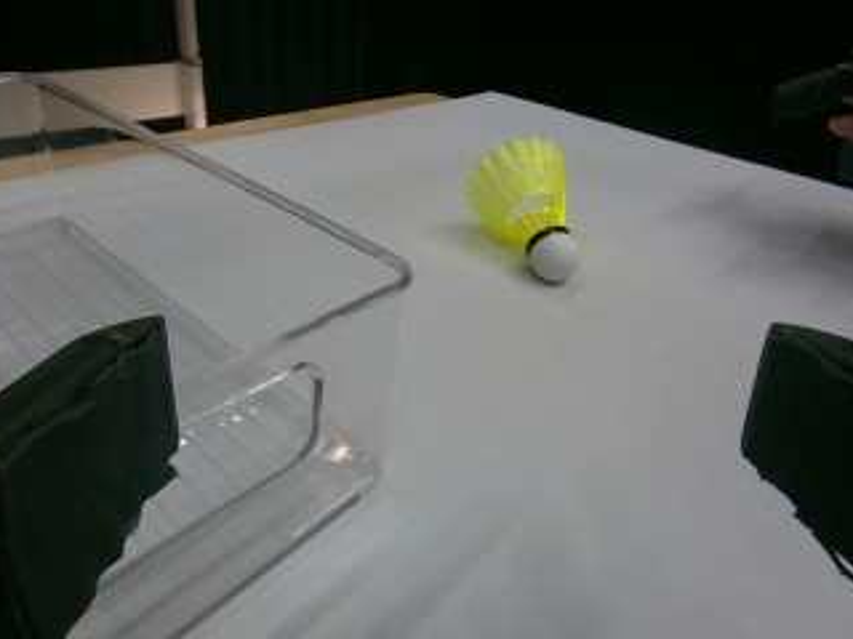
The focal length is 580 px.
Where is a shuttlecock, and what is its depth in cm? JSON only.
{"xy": [515, 179], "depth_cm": 33.0}
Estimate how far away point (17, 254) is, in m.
0.286
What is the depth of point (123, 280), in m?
0.278
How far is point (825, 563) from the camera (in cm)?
18.5
